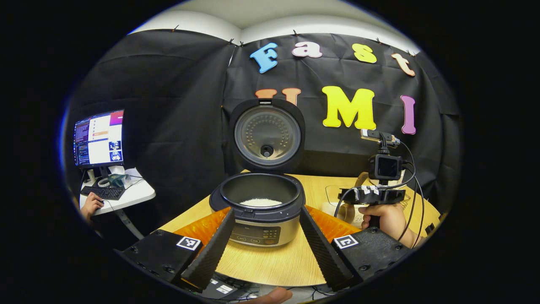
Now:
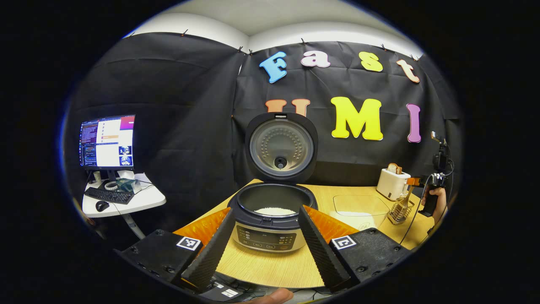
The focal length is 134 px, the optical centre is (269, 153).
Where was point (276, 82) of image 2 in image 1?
[267, 72]
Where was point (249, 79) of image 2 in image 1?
[239, 70]
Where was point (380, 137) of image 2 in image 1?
[373, 127]
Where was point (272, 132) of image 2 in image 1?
[257, 119]
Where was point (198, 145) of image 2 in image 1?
[187, 137]
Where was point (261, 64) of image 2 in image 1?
[252, 55]
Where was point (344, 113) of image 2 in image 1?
[336, 102]
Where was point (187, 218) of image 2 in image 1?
[179, 213]
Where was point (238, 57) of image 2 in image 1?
[228, 49]
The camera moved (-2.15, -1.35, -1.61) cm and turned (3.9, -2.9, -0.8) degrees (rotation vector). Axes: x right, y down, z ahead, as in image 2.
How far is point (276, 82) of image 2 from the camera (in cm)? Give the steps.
Same point in image 1: (267, 72)
Lens distortion: too large to triangulate
Depth ≈ 85.1 cm
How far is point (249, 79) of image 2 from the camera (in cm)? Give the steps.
Same point in image 1: (239, 70)
Lens distortion: too large to triangulate
Depth ≈ 92.1 cm
